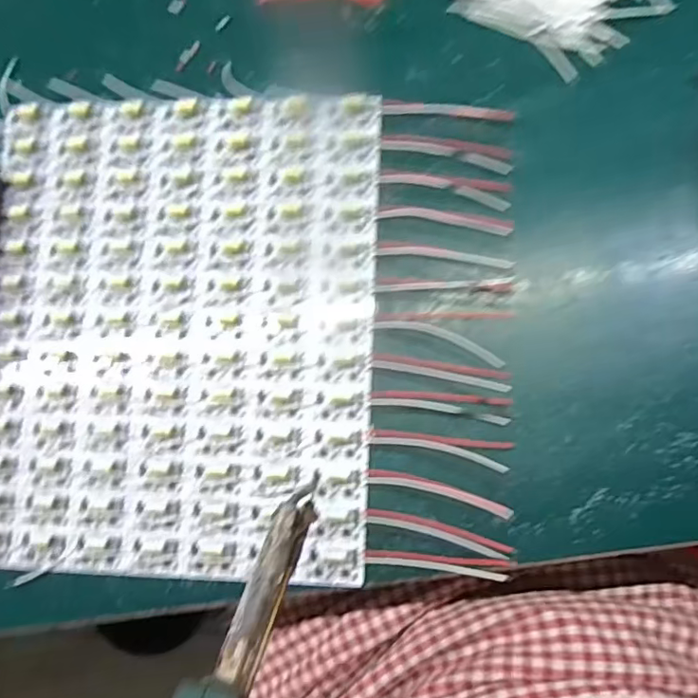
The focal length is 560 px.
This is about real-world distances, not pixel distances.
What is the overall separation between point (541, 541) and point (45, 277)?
1.107 feet

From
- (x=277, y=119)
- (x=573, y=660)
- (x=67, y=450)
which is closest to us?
(x=573, y=660)

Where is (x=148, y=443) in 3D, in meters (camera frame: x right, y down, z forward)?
(-0.120, 0.058, 0.329)

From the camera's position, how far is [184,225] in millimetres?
356

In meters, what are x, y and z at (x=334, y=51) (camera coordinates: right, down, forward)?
(-0.009, -0.182, 0.376)

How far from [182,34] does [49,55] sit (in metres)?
0.089

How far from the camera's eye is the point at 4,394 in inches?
13.51

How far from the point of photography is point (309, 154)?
0.362 m

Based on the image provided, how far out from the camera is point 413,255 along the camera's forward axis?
338mm

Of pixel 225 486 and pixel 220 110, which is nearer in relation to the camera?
pixel 225 486

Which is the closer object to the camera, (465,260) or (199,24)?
(465,260)

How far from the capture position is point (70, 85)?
38.3 centimetres

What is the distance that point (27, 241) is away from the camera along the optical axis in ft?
1.193

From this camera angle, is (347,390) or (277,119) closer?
(347,390)

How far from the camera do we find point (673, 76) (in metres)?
0.348

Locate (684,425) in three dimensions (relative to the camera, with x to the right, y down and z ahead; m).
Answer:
(0.183, 0.043, 0.299)

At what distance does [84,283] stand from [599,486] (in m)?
0.328

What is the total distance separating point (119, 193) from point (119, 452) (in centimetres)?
16.2

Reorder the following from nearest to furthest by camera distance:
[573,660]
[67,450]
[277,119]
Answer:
[573,660], [67,450], [277,119]

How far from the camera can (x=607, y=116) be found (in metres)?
0.344

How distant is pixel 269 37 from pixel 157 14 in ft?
0.255

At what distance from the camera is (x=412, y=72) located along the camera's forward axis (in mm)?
368

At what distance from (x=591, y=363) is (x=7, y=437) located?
0.350 meters
